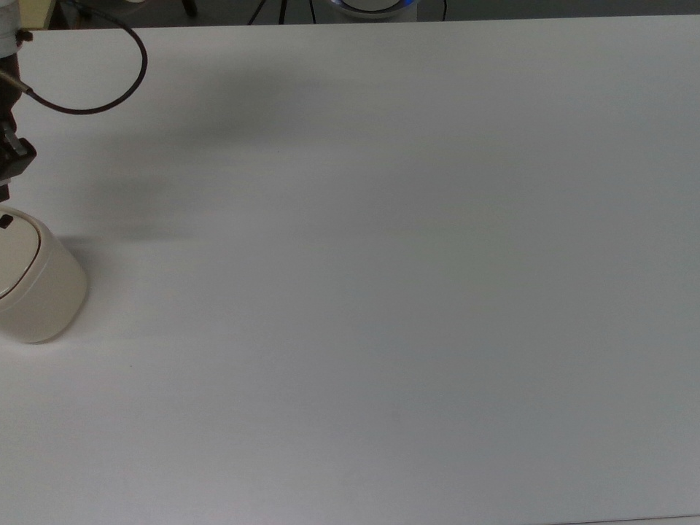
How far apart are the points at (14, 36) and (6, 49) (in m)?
0.02
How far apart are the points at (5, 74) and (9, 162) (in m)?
0.09
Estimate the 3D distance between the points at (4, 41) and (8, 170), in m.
0.13
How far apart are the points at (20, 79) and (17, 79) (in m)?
0.006
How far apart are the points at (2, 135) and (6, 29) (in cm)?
10.6
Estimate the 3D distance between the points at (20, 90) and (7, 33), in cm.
7.0
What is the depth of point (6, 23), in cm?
59.1
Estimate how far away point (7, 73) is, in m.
0.62
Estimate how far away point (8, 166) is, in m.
0.66
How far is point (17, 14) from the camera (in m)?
0.60
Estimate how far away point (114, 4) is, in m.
0.59
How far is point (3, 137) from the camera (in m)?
0.65
